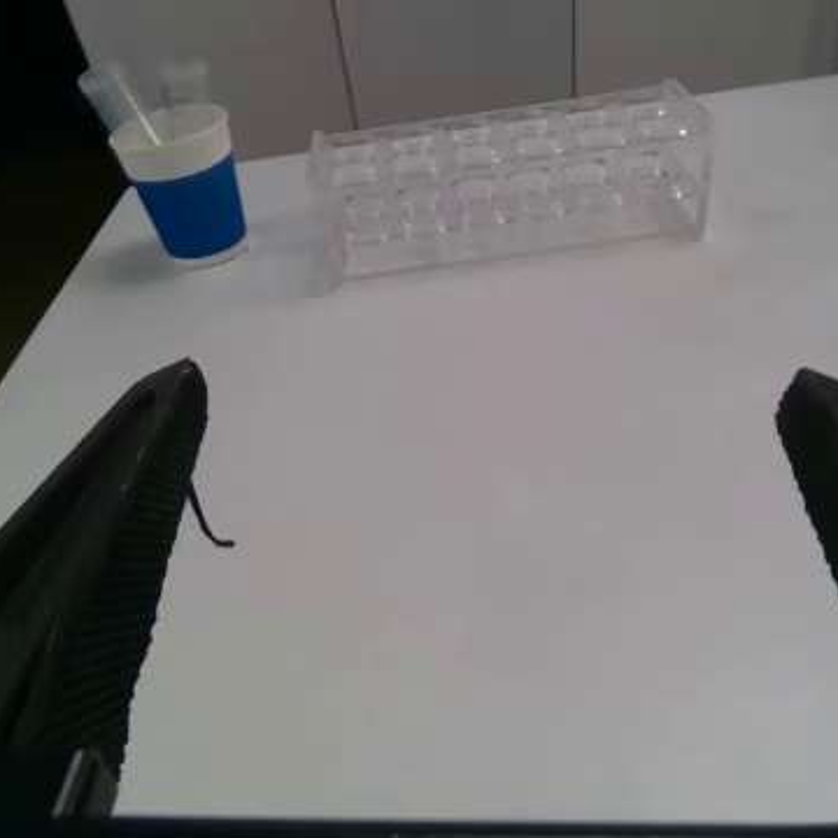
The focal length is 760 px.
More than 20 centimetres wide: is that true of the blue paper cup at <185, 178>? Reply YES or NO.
NO.
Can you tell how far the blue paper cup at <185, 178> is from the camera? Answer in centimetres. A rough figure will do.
Estimated at 48 centimetres.
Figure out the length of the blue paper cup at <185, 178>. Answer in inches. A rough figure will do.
Roughly 4 inches at its longest.
